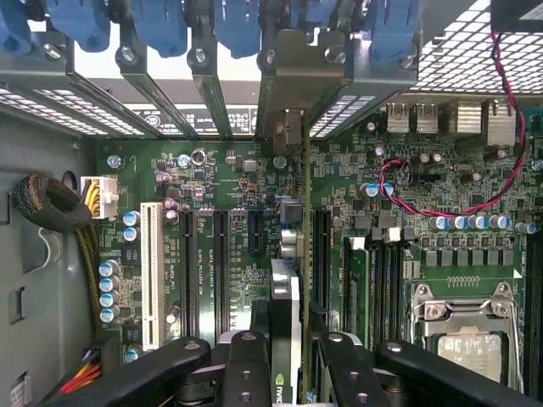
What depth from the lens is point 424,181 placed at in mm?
210

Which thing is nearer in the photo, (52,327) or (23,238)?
(23,238)

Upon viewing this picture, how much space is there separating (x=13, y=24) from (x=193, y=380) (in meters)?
0.102

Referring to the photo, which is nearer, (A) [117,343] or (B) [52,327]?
(B) [52,327]

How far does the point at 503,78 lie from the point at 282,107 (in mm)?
75

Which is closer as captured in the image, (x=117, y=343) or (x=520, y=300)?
(x=117, y=343)

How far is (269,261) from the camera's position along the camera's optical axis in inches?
8.22

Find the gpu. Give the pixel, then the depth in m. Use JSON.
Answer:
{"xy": [288, 297], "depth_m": 0.131}

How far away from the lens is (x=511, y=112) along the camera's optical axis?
0.609 feet

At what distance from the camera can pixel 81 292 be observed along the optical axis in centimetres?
19.3

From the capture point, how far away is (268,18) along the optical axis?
9.0 centimetres

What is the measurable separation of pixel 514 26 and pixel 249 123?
0.369ft

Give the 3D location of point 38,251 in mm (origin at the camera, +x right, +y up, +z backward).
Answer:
(-110, -21, -156)

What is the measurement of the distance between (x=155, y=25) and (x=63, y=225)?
0.103m

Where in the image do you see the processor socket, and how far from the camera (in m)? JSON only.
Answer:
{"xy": [462, 326], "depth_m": 0.213}

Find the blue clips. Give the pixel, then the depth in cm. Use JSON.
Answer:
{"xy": [238, 20], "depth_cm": 8.4}

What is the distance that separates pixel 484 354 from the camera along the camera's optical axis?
213 mm

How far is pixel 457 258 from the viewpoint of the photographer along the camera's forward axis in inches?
8.45

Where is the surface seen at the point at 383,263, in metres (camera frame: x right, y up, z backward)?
(0.072, -0.035, -0.211)

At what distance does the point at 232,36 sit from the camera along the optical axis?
88mm
